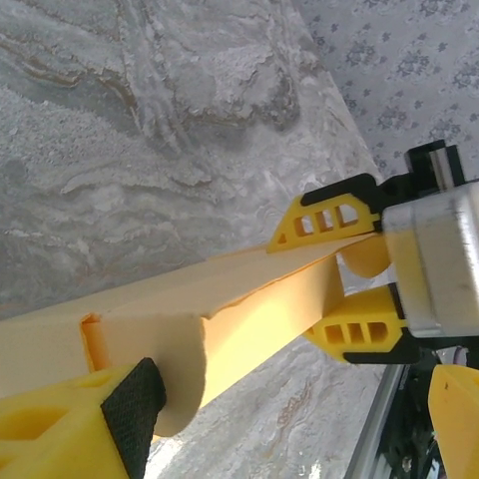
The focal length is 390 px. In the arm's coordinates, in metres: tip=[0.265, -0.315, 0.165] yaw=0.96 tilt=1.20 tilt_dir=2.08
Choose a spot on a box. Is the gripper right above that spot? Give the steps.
Box: pixel (210, 320)
Going straight down, the gripper lands at: (46, 427)
Gap right in the image ≈ -0.018 m (as if seen from straight overhead; perspective puts the point's pixel right of the landing spot)
Gap up in the image ≈ 0.014 m
Image right, in the arm's axes = (cos(yaw), sin(yaw)) = (cos(0.96), sin(0.96)) = (0.574, 0.819)
Image up, in the arm's axes = (-sin(yaw), cos(yaw)) = (-0.819, 0.574)
Move = gap right × image right + gap up × image up = -0.018 × (0.574, 0.819) + 0.014 × (-0.819, 0.574) = (-0.022, -0.007) m
Target = tip + move = (0.265, -0.315) + (-0.022, -0.007) = (0.243, -0.322) m
Distance to move = √((-0.022)² + (-0.007)²) = 0.023 m
Lined up (within 0.02 m)? 0.023 ≥ 0.02, so no
